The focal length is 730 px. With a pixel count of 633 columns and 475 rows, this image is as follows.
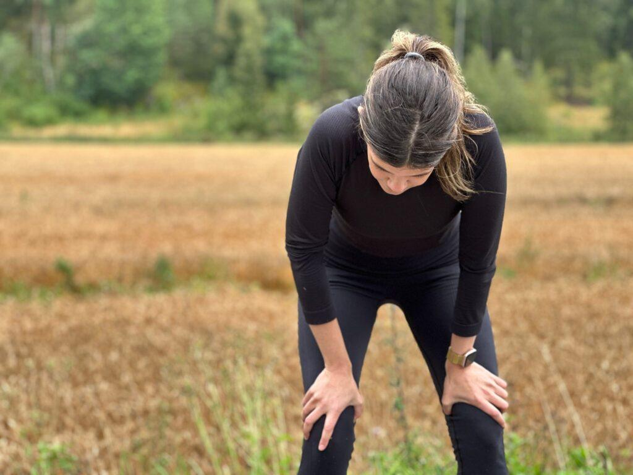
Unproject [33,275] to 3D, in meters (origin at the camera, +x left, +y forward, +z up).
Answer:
(3.25, 8.34, -0.44)

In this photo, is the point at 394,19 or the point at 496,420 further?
the point at 394,19

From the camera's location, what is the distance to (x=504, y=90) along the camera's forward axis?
44719 millimetres

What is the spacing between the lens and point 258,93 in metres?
44.2

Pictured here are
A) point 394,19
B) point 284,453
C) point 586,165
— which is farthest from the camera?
point 394,19

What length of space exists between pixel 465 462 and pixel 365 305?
2.08 feet

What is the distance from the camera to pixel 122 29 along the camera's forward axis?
4725cm

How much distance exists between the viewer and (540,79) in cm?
4528

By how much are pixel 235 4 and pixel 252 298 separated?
47.4m

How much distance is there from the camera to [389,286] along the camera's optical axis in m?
2.66

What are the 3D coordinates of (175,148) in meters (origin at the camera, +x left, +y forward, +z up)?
(5.98, 30.73, 3.78)

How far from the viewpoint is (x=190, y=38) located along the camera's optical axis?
173ft

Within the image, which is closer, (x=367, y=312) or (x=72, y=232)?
(x=367, y=312)

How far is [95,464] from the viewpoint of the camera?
13.0 feet

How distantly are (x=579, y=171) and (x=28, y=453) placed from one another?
17561 mm

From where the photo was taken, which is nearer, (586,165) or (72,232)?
(72,232)

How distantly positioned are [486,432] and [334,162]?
102 cm

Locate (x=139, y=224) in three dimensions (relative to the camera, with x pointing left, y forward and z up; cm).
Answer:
(278, 1140, 21)

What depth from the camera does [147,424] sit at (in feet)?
14.5

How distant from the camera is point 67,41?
48562mm

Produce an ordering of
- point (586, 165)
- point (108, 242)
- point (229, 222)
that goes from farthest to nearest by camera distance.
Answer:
point (586, 165) > point (229, 222) > point (108, 242)

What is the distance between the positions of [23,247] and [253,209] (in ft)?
15.0

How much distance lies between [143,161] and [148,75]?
2607 centimetres
